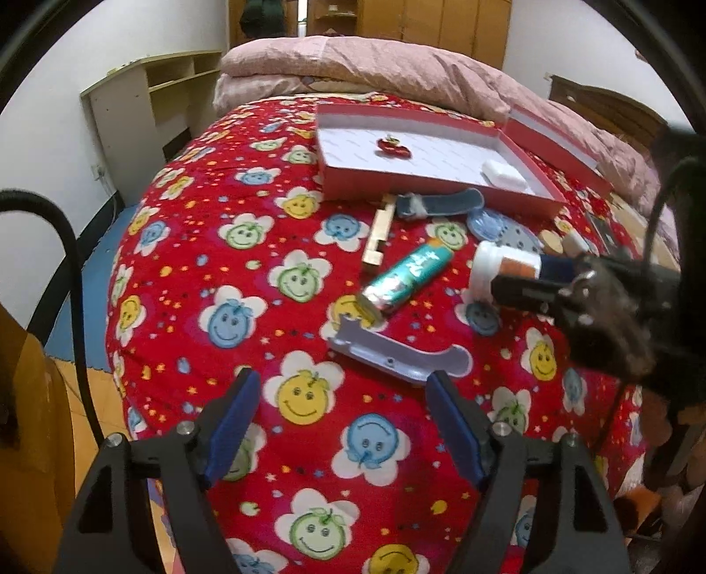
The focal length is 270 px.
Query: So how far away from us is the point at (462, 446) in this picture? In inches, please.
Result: Looks like 2.9 in.
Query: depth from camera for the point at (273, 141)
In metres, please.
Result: Close to 0.267 m.
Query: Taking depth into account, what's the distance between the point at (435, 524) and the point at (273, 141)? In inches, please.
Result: My estimate is 14.4 in.
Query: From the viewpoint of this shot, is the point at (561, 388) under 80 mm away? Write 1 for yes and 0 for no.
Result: 0
